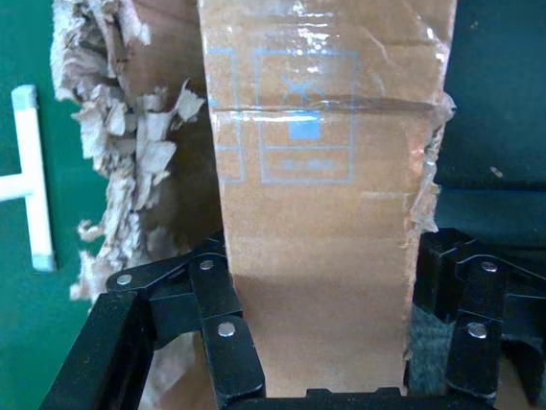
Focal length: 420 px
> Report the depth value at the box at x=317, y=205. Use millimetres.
110
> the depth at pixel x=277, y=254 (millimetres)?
116
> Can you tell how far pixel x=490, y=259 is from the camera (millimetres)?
118
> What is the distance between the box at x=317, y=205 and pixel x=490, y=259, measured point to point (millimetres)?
55
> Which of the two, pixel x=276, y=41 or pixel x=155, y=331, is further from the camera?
pixel x=155, y=331
